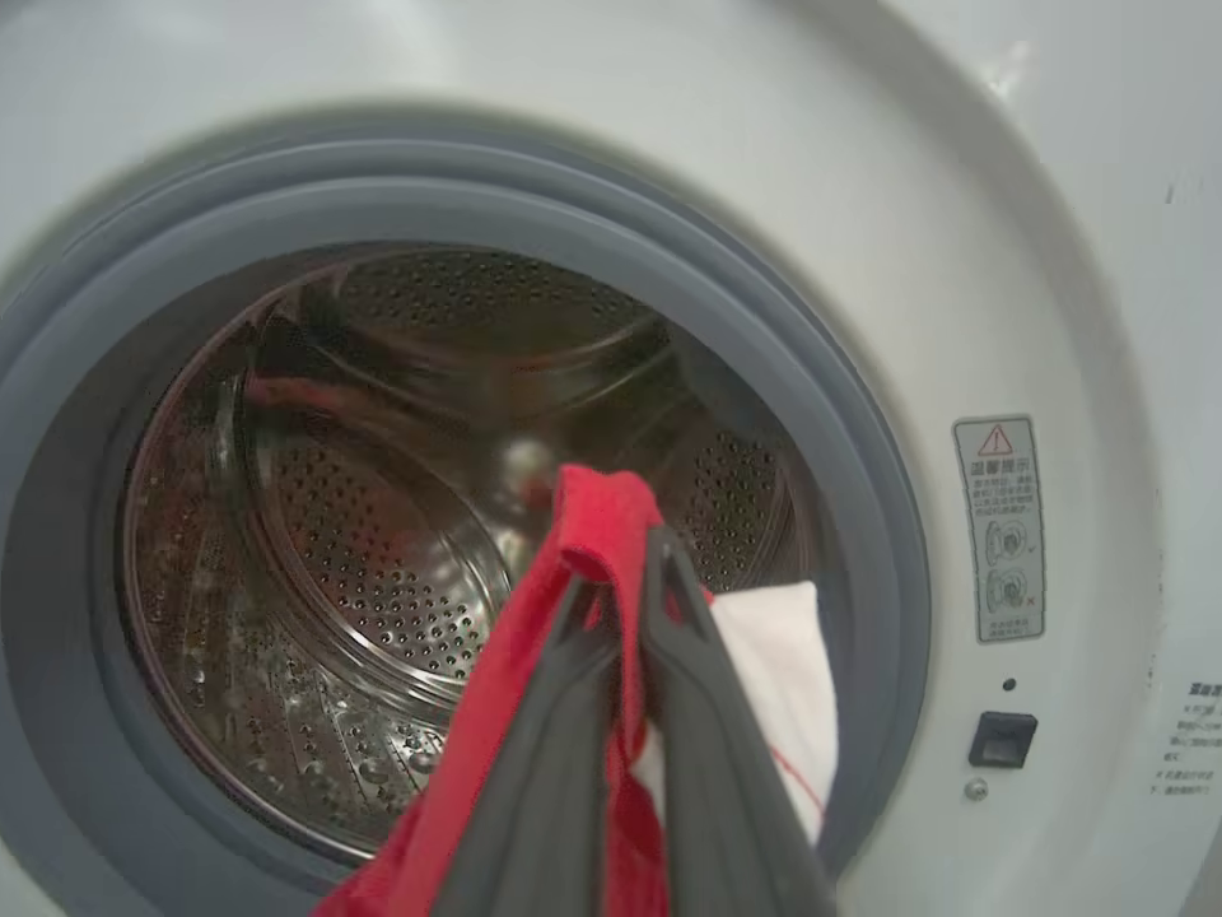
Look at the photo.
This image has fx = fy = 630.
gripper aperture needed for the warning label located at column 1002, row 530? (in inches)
1.0 in
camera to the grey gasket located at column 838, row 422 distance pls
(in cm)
20.4 cm
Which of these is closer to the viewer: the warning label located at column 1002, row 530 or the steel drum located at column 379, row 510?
the warning label
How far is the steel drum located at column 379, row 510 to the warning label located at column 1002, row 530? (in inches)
19.4 in
